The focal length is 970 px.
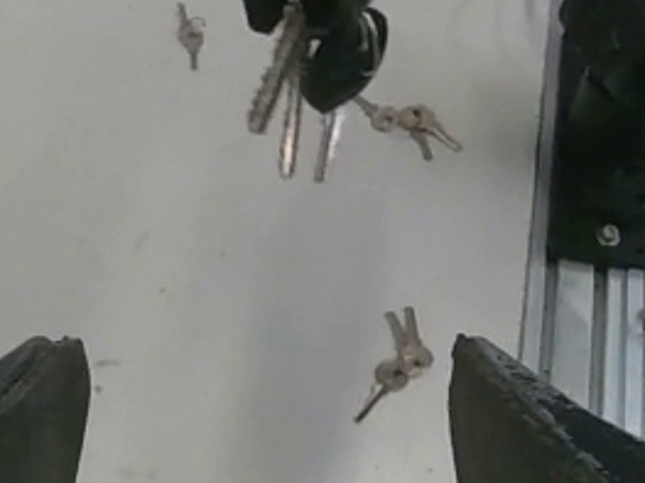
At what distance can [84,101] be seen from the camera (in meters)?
0.651

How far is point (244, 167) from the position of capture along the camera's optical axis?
629 mm

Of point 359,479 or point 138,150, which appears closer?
point 359,479

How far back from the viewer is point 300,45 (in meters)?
0.206

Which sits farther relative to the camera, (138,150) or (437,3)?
(437,3)

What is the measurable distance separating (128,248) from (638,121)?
1.048 feet

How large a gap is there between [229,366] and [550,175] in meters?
0.246

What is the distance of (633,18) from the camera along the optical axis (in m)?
0.530

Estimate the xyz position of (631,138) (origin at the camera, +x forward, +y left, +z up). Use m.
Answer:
(0.604, -0.189, 0.063)

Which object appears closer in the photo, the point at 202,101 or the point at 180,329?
the point at 180,329

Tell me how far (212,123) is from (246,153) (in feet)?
0.111

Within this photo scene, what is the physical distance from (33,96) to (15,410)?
0.577 metres

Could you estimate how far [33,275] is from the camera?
0.579m

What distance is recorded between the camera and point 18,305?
0.567 m

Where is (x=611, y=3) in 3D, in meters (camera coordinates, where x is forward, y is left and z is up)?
(0.539, -0.158, 0.131)

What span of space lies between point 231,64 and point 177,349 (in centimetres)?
22.1

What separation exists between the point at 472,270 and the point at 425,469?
0.429 feet

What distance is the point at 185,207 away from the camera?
61.0cm

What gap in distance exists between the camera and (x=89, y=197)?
610 mm

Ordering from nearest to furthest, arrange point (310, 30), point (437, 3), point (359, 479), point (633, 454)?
point (633, 454) < point (310, 30) < point (359, 479) < point (437, 3)

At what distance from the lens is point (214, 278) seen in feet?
1.917

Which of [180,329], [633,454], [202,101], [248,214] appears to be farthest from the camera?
[202,101]

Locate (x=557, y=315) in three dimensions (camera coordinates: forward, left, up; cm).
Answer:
(58.7, -14.0, -4.4)
